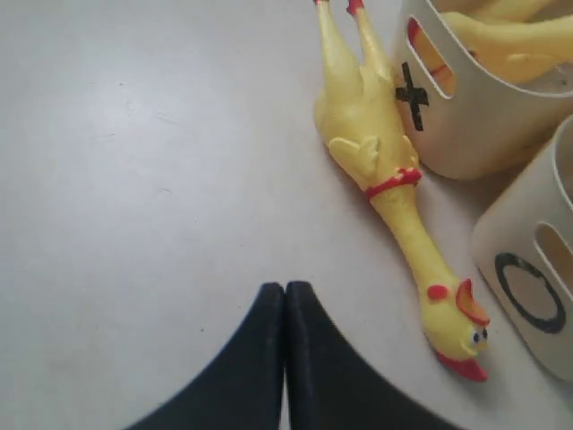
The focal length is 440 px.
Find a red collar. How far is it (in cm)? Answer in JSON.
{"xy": [408, 176], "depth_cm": 36.6}
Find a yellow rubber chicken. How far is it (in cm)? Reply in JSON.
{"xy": [356, 116], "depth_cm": 37.1}
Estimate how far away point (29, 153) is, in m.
0.417
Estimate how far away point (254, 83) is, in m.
0.472
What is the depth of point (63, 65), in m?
0.467
